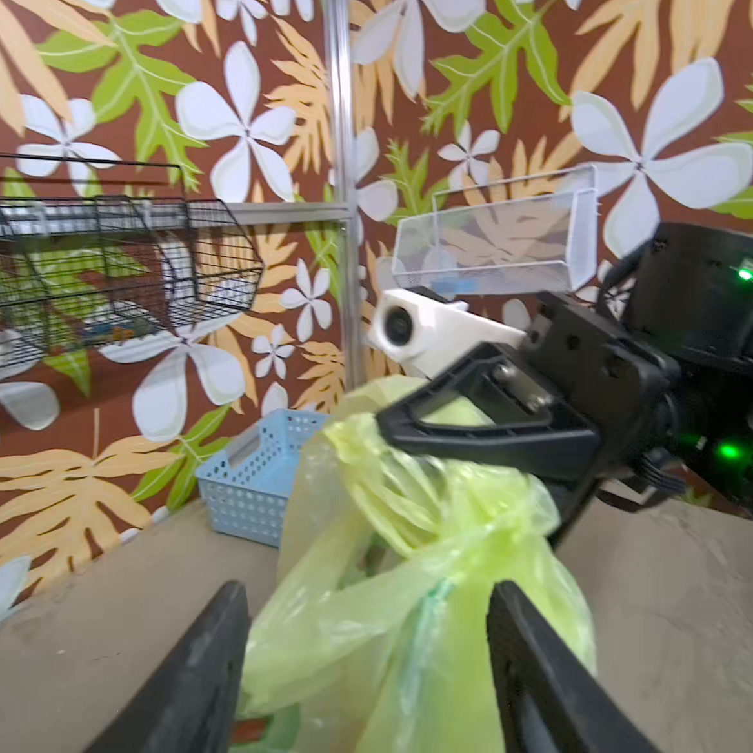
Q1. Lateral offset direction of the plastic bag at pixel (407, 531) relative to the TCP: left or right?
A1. right

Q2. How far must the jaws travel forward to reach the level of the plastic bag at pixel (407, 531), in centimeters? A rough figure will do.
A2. ~4 centimeters

